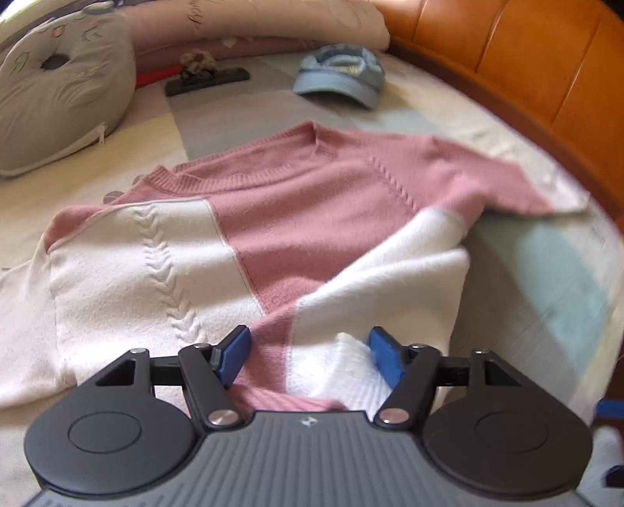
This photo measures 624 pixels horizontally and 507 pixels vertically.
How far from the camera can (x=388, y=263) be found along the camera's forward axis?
18.5 cm

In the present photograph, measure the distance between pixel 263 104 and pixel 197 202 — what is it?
243 millimetres

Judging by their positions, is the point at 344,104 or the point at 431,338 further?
the point at 344,104

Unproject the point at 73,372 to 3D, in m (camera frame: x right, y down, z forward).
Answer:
(-0.163, 0.075, 0.140)

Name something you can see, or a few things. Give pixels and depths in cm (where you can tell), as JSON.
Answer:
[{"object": "pink-and-cream knitted sweater", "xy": [272, 233], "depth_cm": 23.6}, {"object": "wooden headboard", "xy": [526, 70]}]

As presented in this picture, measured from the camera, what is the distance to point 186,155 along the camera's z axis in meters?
0.30

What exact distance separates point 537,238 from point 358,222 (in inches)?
10.05

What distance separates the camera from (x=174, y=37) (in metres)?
0.42

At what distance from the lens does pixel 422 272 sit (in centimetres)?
18.0

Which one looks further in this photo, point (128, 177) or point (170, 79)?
point (170, 79)

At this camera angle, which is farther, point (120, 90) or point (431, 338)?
point (120, 90)

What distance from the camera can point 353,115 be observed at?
40.5 cm

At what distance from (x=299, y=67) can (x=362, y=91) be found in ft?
0.67

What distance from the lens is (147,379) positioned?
75 millimetres

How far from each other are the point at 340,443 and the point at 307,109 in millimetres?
440

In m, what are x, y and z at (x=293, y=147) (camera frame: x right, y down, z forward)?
(-0.018, -0.135, 0.320)

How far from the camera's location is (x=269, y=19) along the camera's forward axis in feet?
1.62

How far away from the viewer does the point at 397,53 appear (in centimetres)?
73.6
